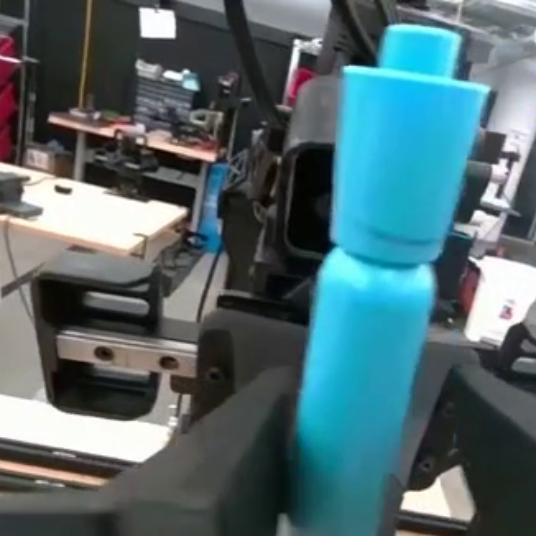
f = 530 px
Q1. I need the distance from the fingertips to the blue marker at [408, 124].
A: 32 mm
B: 17 mm
C: 59 mm
A1. C

